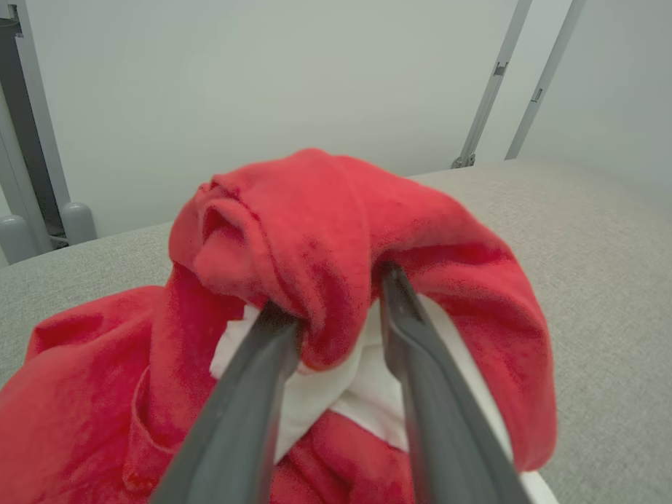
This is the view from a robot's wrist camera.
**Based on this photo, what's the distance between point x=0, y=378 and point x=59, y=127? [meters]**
0.40 m

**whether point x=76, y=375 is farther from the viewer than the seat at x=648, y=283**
No

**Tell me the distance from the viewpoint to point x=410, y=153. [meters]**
0.97 m

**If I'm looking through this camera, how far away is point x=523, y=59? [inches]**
36 in

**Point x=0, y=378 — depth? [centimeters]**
21 cm

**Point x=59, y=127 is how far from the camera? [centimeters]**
47 cm

